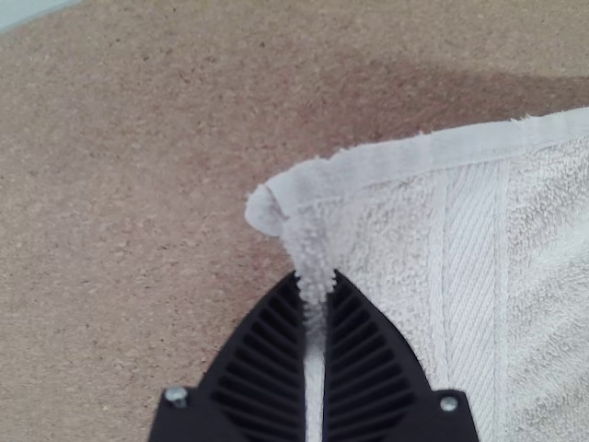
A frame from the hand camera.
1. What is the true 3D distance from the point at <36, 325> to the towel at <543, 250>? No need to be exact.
about 16cm
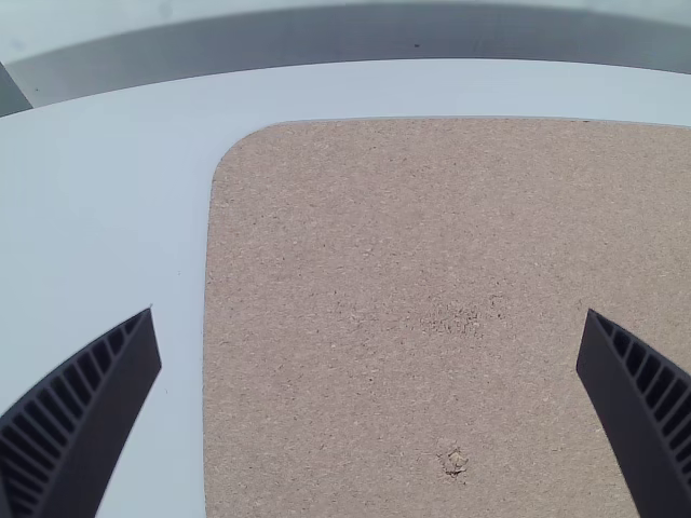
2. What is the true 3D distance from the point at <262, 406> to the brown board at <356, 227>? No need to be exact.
about 10cm
